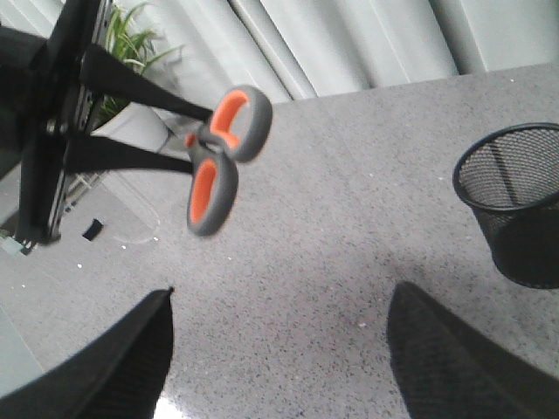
Need depth of the point at (194, 209) from the camera. Give it in centimeters. Tell me briefly.
About 24.5 centimeters from the camera.

What distance is the point at (456, 61) from the camera at in centimeters? Tell me briefly.
62.4 centimeters or so.

How distant is the point at (445, 385) from the point at (434, 390) in centimeters? Tell me briefly.
Looks like 0.6 centimeters.

